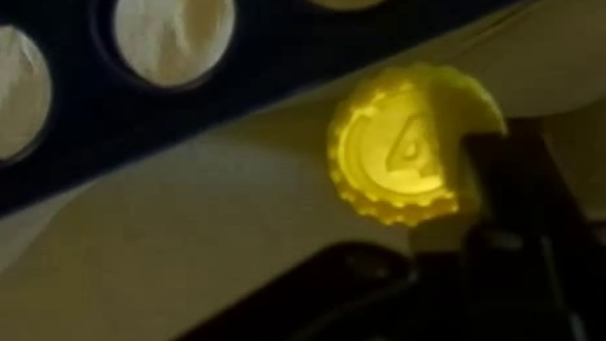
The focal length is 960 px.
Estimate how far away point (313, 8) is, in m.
0.171
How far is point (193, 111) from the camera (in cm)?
17.3
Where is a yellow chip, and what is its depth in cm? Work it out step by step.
Pixel: (401, 146)
Edge pixels: (378, 221), (452, 67)
Size in the image = sqrt((452 - 378)^2 + (221 - 67)^2) = 171 px
Real size: about 3.1 cm
Distance = focal length * real size / size in the image = 960 * 3.1 / 171 = 17.4 cm
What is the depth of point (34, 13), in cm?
17.3
